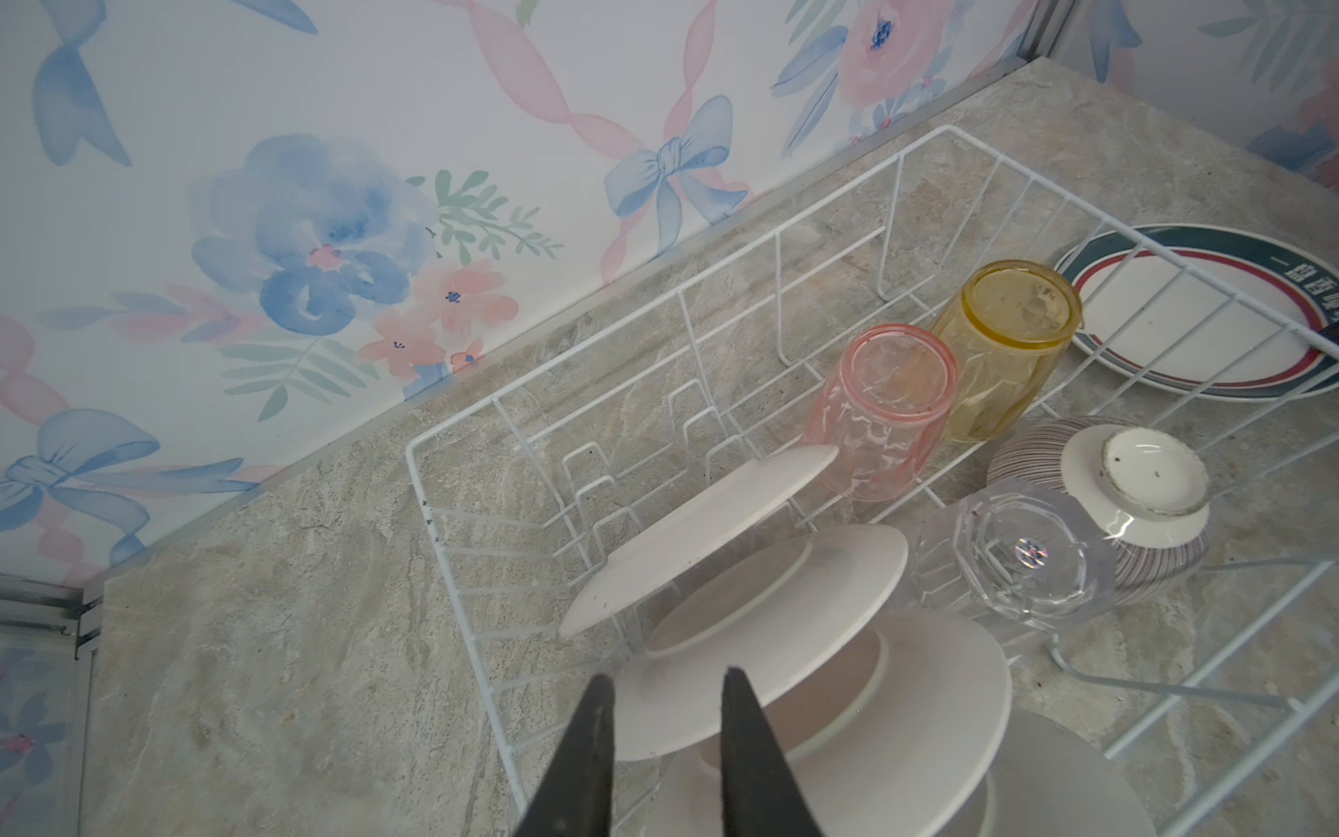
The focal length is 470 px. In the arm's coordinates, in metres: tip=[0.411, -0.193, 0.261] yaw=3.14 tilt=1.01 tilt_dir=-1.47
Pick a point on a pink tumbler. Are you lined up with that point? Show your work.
Pink tumbler: pixel (886, 399)
Where the gripper would land if lowered vertically: (717, 717)
Error right in the image ≈ 0.113 m
Error up in the image ≈ 0.145 m
Image right, in the arm's axes = (cos(yaw), sin(yaw)) = (cos(3.14), sin(3.14)) = (-1.000, 0.002)
Image up, in the arm's axes = (-sin(yaw), cos(yaw)) = (-0.002, -1.000)
Move = error right * image right + error up * image up = 0.113 * (-1.000, 0.002) + 0.145 * (-0.002, -1.000) = (-0.113, -0.145) m
Target = tip + move = (0.411, -0.193) + (-0.113, -0.145) = (0.298, -0.338) m
Length of the move = sqrt((-0.113)^2 + (-0.145)^2) = 0.184 m
Lined up (within 0.02 m)? 0.184 >= 0.02, so no
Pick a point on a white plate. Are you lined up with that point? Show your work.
White plate: pixel (736, 501)
Where the gripper would land if lowered vertically: (717, 717)
Error right in the image ≈ 0.022 m
Error up in the image ≈ 0.077 m
Image right, in the arm's axes = (cos(yaw), sin(yaw)) = (cos(3.14), sin(3.14)) = (-1.000, 0.002)
Image up, in the arm's axes = (-sin(yaw), cos(yaw)) = (-0.002, -1.000)
Move = error right * image right + error up * image up = 0.022 * (-1.000, 0.002) + 0.077 * (-0.002, -1.000) = (-0.022, -0.077) m
Target = tip + move = (0.411, -0.193) + (-0.022, -0.077) = (0.389, -0.270) m
Length of the move = sqrt((-0.022)^2 + (-0.077)^2) = 0.080 m
Lined up (within 0.02 m)? 0.080 >= 0.02, so no
